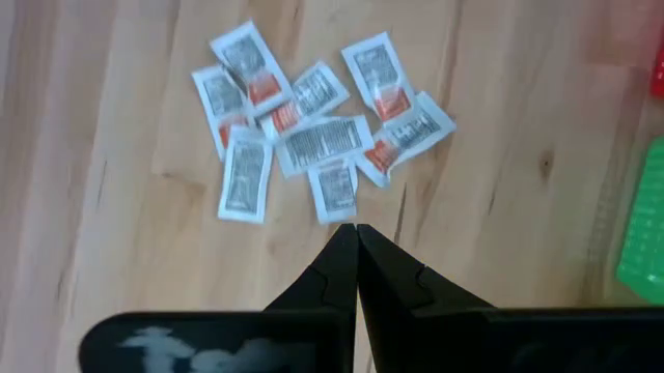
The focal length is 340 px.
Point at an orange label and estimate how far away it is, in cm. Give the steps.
Location: (392, 104)
Endpoints: (376, 110), (406, 95)
Apparent span = √((406 - 376)² + (110 - 95)²) = 34 px
Physical span ≈ 2.1 cm
Distance = focal length · physical span / apparent span = 340 · 2.1 / 34 = 21.0 cm
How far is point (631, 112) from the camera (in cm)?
20.9
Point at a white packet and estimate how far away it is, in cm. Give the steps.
Location: (405, 140)
Endpoints: (367, 176), (440, 109)
Apparent span = √((440 - 367)² + (176 - 109)²) = 99 px
Physical span ≈ 6.4 cm
Distance = focal length · physical span / apparent span = 340 · 6.4 / 99 = 22.0 cm
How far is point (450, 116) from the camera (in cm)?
21.7
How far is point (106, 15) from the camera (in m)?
0.236
